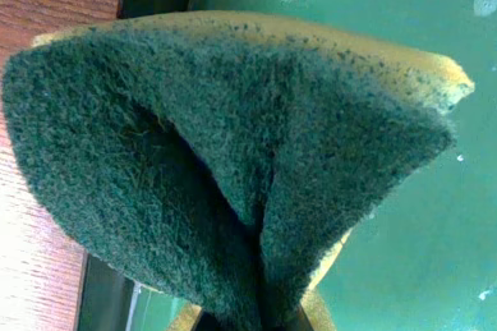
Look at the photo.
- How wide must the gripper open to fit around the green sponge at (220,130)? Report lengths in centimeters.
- 5.0 centimeters
